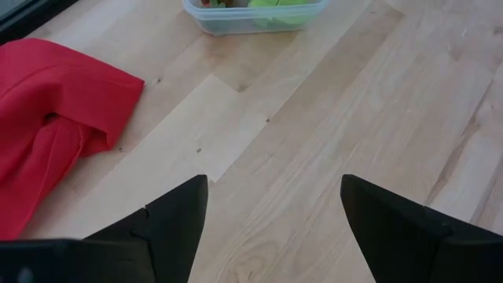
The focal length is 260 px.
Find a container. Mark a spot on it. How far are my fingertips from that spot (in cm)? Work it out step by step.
Where the fingertips would meet: at (277, 188), depth ≈ 11.0 cm
Container: at (241, 20), depth ≈ 29.6 cm
Forward = object depth − fingertip depth = 29.6 − 11.0 = 18.6 cm
Right of the fingertips ≈ -2.4 cm
Down from the fingertips ≈ -16.4 cm
Total distance = √(forward² + right² + down²) = √(18.6² + (-2.4)² + (-16.4)²) = 24.9 cm
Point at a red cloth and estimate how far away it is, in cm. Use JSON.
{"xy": [68, 97], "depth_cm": 23.7}
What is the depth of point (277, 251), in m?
0.25
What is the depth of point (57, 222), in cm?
24.6
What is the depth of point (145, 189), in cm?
26.1
